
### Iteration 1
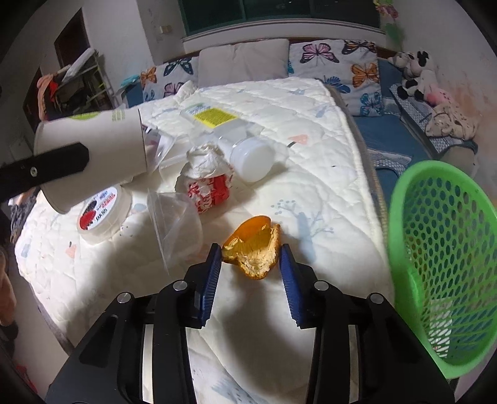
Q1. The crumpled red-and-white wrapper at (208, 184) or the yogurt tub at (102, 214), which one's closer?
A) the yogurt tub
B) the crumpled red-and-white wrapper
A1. B


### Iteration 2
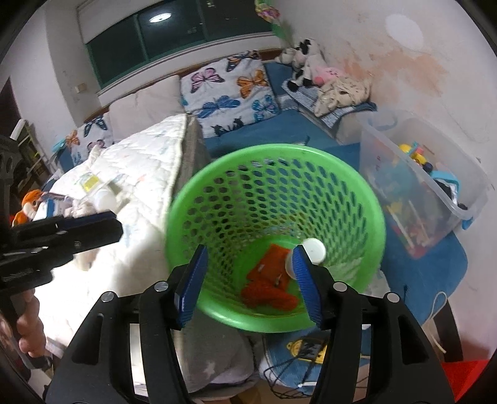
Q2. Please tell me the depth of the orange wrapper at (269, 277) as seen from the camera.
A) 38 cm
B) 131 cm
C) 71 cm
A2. A

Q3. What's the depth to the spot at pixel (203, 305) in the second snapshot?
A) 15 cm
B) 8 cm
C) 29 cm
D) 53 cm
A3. A

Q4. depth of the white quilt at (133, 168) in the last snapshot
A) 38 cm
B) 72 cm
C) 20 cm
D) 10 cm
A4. A


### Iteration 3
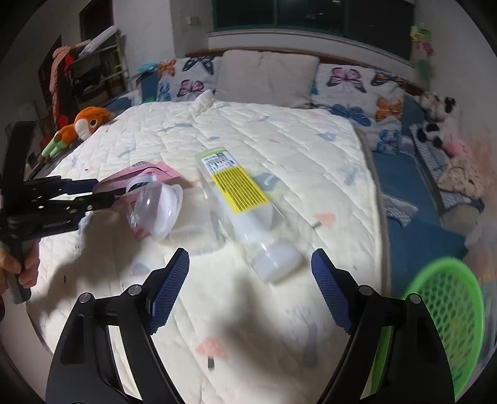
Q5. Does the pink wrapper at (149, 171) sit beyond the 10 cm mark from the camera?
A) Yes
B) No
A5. A

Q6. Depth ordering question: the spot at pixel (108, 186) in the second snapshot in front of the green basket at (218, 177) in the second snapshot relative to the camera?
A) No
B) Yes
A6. A

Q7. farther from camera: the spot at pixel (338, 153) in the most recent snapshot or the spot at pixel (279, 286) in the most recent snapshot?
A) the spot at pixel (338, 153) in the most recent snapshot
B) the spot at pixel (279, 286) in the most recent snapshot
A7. A

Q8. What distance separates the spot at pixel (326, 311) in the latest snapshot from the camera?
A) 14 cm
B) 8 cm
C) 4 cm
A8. A

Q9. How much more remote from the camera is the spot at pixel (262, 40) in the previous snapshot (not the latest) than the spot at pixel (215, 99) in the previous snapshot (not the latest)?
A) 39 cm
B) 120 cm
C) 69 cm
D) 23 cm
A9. A

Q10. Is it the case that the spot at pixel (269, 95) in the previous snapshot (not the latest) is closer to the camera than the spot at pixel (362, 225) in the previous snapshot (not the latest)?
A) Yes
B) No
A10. B

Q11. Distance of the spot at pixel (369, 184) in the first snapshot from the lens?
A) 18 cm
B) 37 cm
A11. A

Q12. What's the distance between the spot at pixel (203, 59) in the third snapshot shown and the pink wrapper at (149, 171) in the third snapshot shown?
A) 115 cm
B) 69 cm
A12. A

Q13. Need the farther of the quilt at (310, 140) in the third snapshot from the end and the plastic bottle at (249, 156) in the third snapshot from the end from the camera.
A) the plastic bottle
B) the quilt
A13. B

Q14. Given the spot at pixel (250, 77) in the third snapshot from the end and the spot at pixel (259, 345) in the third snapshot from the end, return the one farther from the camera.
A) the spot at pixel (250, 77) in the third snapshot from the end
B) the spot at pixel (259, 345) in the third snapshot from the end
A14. A

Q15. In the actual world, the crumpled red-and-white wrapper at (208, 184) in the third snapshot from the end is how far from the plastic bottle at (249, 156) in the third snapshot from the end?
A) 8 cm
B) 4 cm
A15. B

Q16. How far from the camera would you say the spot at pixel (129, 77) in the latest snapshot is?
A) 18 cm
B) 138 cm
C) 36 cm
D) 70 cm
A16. B

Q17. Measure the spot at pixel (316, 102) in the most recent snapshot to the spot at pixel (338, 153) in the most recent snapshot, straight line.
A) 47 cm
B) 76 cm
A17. B

